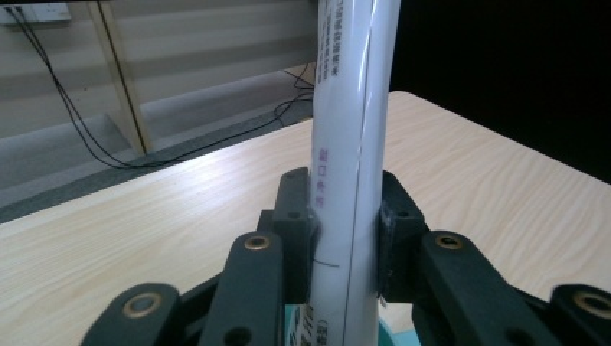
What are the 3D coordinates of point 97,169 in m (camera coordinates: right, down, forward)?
(-0.916, -0.013, 1.371)

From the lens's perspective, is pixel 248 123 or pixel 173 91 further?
pixel 248 123

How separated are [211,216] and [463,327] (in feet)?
0.909

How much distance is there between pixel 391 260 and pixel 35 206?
152.4 centimetres

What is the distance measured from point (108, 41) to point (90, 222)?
3.707 ft

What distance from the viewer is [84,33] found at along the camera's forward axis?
1.072 meters

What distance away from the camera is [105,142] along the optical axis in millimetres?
1528

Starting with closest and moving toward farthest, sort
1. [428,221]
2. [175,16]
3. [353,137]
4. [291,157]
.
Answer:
[353,137] → [428,221] → [291,157] → [175,16]

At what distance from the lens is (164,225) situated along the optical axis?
11.45 inches

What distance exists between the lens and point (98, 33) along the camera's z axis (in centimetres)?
110.0

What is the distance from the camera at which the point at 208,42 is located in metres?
1.394

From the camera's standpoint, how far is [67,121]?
118.0cm

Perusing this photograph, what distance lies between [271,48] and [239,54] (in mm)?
195

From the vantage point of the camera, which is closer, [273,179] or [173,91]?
[273,179]

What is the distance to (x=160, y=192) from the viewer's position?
1.065 ft

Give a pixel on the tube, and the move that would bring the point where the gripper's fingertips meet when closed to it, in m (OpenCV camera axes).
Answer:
(353, 144), offset (0.002, -0.014, -0.030)

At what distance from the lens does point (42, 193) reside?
4.047 ft

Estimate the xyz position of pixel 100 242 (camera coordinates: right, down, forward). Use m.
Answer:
(-0.178, 0.062, 0.271)
